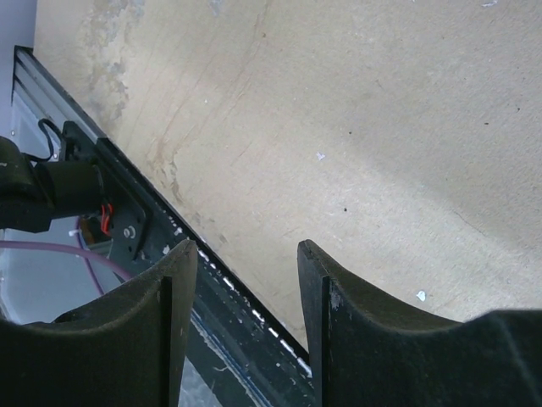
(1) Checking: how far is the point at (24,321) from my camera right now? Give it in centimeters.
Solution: 70.0 centimeters.
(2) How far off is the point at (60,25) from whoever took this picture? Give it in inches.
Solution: 17.5 inches.
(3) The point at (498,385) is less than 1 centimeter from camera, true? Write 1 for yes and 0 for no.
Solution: 0
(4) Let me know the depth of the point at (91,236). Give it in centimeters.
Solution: 43.9 centimeters.
